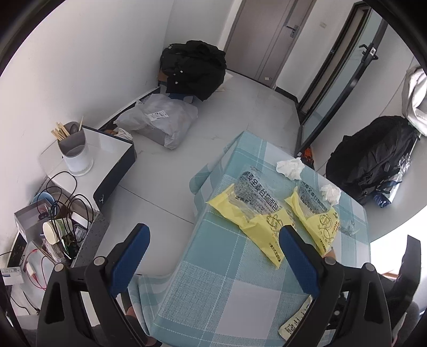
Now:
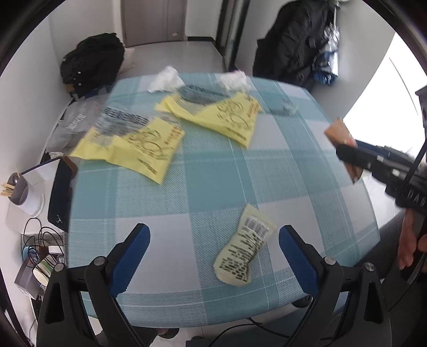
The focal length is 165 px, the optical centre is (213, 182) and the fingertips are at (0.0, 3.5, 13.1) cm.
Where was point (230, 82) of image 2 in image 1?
[330, 195]
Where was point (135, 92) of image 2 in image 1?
[261, 160]
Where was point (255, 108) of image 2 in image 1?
[337, 227]
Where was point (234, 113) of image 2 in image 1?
[326, 228]
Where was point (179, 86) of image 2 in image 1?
[299, 180]
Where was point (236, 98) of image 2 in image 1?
[329, 213]
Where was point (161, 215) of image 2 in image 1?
[265, 288]
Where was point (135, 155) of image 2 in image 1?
[270, 240]
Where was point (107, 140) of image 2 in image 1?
[248, 211]
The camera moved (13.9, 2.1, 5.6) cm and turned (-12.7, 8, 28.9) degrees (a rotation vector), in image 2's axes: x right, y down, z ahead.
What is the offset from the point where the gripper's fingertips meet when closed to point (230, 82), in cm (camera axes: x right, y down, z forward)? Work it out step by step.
Match in image 1: (330, 195)
Lens distortion: too large to triangulate
Depth ~ 23.2 cm
Right of the camera ~ 2.9 cm
Down from the camera ~ -16.2 cm
From the fingertips = (right, down, depth) - fingertips = (2.9, -16.2, 23.2) - (0.0, 3.5, 13.1) = (2.9, -19.7, 10.1) cm
If I closed now, would that point be between the fingertips? no
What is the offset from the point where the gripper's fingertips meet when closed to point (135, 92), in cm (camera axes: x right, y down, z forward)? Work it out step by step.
Match in image 1: (261, 160)
Lens distortion: too large to triangulate
Depth ~ 22.8 cm
Right of the camera ~ -13.3 cm
Down from the camera ~ -15.3 cm
From the fingertips = (right, down, depth) - fingertips = (-13.3, -15.3, 22.8) - (0.0, 3.5, 13.1) = (-13.3, -18.8, 9.7) cm
If I closed now, would that point be between the fingertips? no
